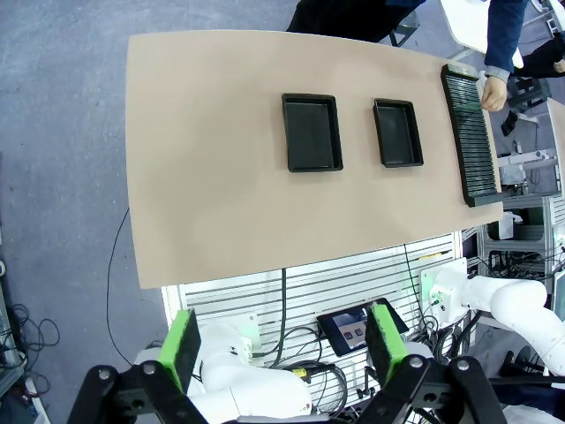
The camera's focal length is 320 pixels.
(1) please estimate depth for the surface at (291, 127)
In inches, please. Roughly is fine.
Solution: 29
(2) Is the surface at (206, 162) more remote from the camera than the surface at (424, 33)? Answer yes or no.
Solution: no
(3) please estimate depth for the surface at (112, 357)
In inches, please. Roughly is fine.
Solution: 54
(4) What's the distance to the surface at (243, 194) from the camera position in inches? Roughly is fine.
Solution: 28
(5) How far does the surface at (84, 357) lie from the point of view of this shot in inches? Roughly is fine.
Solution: 52
